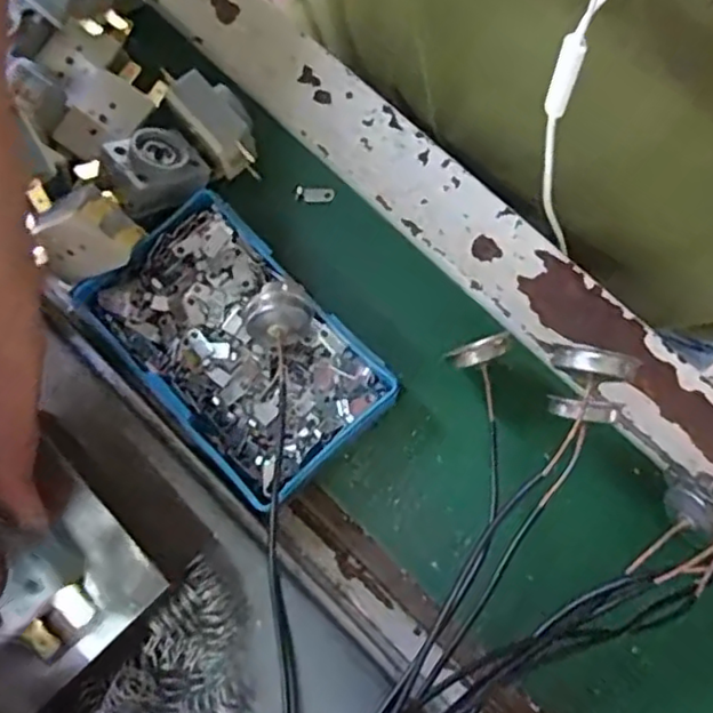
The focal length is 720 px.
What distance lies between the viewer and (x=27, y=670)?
22.5 cm

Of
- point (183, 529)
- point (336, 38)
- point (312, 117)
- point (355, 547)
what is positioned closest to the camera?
point (183, 529)

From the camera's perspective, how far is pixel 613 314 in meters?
0.300

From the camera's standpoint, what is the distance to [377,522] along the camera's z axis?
289 millimetres

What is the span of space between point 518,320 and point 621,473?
75 mm

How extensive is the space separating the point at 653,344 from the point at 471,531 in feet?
0.353

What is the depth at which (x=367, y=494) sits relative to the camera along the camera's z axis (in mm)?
290

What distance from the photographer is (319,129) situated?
12.55 inches

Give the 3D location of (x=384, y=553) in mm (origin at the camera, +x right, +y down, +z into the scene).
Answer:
(11, 79, 287)

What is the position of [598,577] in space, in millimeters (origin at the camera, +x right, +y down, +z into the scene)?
(94, 86, 281)

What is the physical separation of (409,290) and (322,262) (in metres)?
0.040

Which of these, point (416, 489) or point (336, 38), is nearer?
point (416, 489)

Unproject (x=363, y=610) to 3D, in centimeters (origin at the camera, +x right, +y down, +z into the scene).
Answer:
(0.3, 9.9, 27.9)

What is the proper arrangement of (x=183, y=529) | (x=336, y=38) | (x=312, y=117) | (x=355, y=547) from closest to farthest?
(x=183, y=529)
(x=355, y=547)
(x=312, y=117)
(x=336, y=38)

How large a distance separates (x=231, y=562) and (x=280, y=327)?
87 millimetres

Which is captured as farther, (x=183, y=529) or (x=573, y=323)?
(x=573, y=323)

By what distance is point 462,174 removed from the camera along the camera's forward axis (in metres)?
0.314

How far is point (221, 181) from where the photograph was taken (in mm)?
317

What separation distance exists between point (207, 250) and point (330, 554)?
0.131 m

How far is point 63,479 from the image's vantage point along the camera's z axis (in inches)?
9.40

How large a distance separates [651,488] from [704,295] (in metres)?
0.111

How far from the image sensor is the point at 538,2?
0.262 metres

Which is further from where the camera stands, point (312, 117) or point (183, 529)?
point (312, 117)
